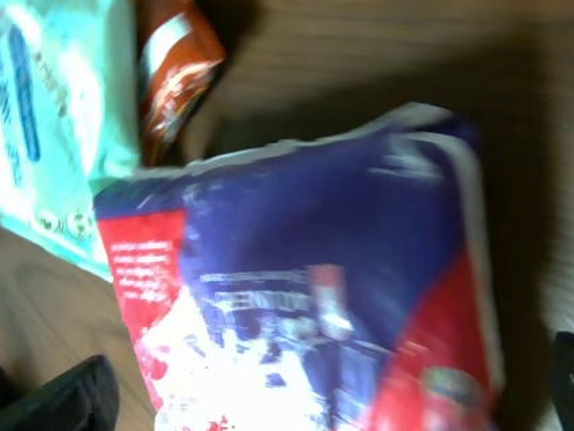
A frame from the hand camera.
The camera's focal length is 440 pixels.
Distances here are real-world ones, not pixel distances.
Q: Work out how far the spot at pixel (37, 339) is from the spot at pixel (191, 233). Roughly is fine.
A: ~35 cm
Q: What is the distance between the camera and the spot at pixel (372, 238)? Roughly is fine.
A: ~9 cm
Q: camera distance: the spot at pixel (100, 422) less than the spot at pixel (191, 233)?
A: yes
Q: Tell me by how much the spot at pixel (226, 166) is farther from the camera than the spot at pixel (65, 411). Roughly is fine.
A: ~4 cm
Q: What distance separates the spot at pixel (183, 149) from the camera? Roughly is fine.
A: ~20 cm
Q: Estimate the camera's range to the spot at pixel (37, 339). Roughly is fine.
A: ~40 cm
